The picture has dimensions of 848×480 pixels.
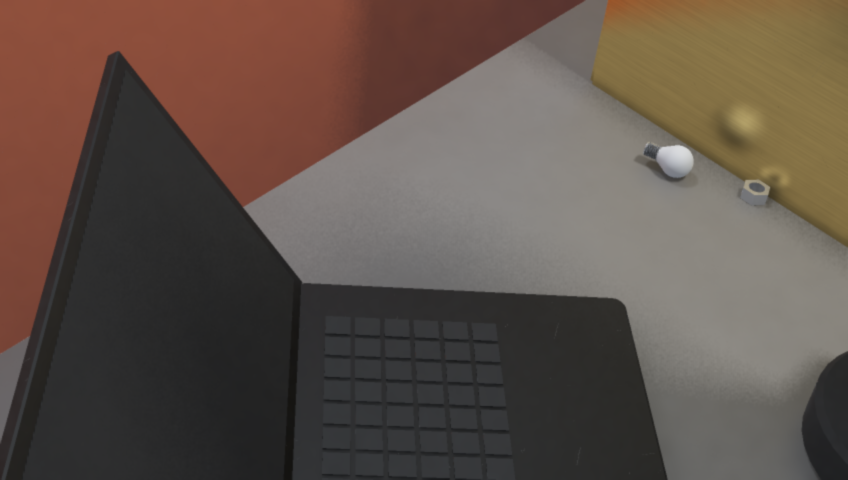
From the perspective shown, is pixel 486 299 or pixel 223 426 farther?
pixel 486 299

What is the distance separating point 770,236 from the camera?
0.95m

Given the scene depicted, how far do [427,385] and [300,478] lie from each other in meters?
0.11

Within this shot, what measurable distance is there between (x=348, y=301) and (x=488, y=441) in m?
0.14

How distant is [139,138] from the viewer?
702 millimetres

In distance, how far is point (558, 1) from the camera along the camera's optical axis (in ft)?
5.41

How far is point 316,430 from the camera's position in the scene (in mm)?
743

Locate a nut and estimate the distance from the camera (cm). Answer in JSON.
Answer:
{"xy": [755, 192], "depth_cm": 97.6}

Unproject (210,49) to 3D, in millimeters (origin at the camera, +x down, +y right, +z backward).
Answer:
(-171, -192, -1138)

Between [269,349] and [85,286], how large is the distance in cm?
17.9

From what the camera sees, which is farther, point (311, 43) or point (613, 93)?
point (311, 43)

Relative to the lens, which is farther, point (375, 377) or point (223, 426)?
point (375, 377)

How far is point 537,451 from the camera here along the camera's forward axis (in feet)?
2.45

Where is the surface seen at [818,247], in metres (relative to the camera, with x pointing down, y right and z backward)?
(0.006, 0.295, -0.948)

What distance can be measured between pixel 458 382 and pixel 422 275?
115mm

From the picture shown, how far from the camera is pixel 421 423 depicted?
2.474 ft

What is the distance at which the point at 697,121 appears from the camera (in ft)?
3.34

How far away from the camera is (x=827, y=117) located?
0.92m
